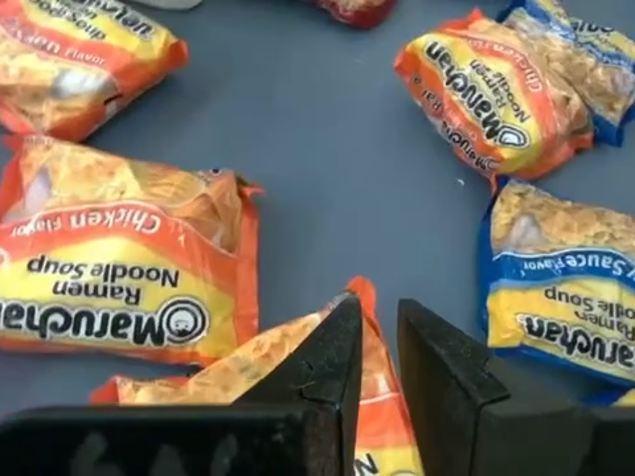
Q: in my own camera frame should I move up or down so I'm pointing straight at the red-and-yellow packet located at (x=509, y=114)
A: up
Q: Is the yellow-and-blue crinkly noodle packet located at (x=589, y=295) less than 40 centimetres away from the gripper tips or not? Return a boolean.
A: true
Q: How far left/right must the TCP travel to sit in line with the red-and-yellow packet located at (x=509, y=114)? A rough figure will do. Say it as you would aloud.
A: ten centimetres right
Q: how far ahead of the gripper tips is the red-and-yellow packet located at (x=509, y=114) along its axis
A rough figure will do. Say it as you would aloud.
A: nineteen centimetres
